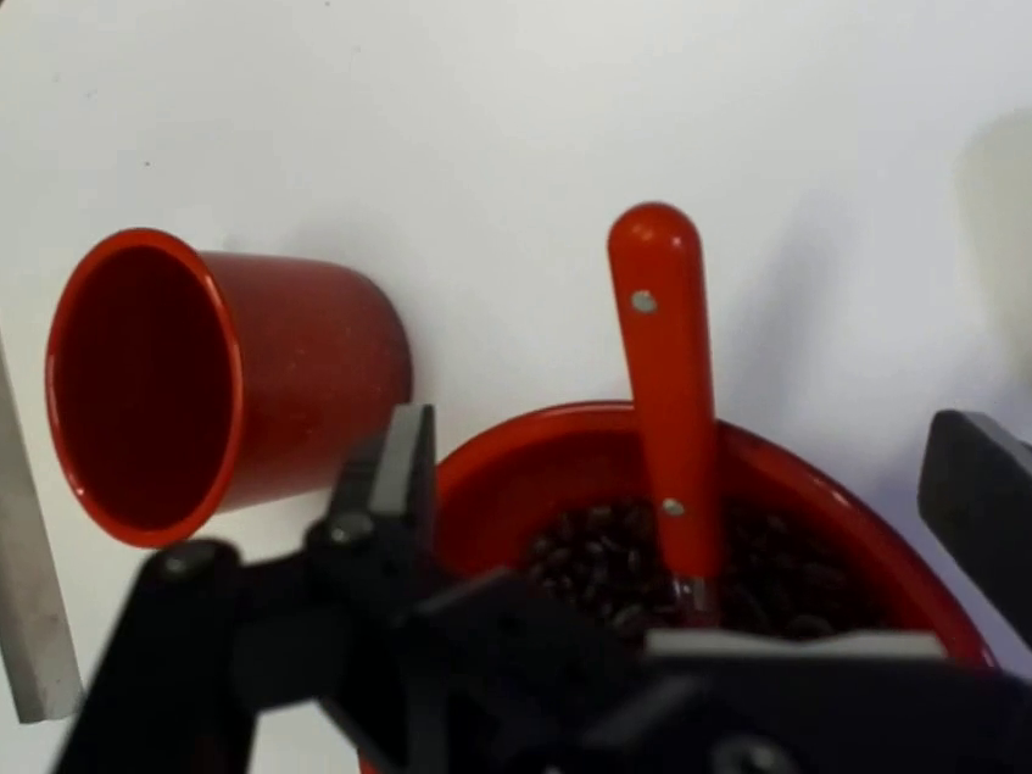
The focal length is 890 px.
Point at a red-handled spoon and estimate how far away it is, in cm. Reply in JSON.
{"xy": [673, 384], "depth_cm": 18.4}
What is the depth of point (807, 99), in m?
0.231
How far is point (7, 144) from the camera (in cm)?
44.4
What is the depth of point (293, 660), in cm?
11.2
